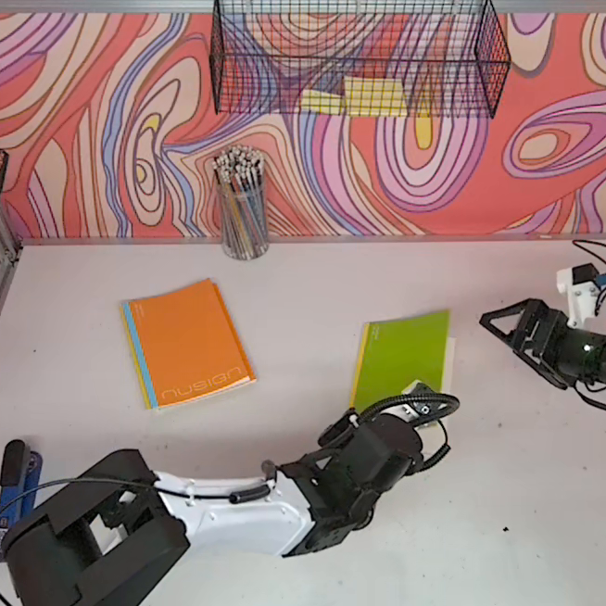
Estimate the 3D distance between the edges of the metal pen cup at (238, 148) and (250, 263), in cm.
20.2
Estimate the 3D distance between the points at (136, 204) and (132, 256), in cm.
10.2
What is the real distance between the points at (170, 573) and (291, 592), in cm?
41.9
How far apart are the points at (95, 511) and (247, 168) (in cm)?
69.1
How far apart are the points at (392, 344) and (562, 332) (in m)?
0.308
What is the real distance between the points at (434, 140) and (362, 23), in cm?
23.7
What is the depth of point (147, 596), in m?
0.470
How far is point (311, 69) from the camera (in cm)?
101.9
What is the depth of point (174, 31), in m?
0.967
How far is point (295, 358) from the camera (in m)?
1.057
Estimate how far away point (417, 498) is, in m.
0.920
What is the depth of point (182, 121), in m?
1.075
